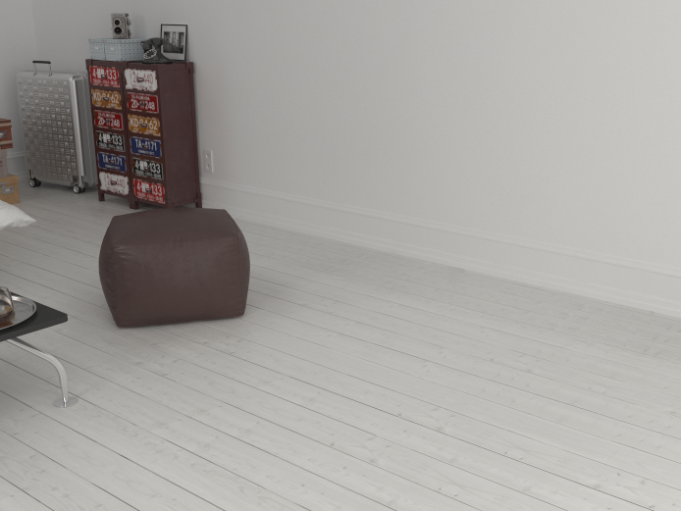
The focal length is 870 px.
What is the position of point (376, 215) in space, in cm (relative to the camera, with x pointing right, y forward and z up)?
(19, 468, 22)

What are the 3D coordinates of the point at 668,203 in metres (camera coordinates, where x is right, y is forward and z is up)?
(1.38, 3.60, 0.22)

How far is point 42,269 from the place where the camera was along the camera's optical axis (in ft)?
14.6

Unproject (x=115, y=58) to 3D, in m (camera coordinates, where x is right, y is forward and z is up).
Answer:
(-1.40, 5.49, 1.23)

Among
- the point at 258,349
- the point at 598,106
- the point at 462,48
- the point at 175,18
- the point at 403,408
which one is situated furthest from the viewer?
the point at 175,18

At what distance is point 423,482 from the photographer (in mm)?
2436

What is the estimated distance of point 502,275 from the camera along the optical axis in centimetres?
421

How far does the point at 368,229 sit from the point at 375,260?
0.28m

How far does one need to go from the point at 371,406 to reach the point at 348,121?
7.09ft

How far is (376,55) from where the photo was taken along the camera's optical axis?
4458mm

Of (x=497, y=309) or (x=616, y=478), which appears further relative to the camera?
(x=497, y=309)

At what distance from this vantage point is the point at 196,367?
3.24 meters

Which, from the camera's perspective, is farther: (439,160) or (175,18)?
(175,18)

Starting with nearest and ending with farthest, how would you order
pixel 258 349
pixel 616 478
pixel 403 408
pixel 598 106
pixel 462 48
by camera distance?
pixel 616 478 → pixel 403 408 → pixel 258 349 → pixel 598 106 → pixel 462 48

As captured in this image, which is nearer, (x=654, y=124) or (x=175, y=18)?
(x=654, y=124)

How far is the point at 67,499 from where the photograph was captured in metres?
2.39

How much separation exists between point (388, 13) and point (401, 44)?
0.17m

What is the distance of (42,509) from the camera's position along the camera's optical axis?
7.71 ft

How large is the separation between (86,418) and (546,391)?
1.54 m

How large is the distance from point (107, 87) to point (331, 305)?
102 inches

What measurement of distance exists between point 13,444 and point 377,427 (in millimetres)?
1116

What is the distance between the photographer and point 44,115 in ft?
20.1

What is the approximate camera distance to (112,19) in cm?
553
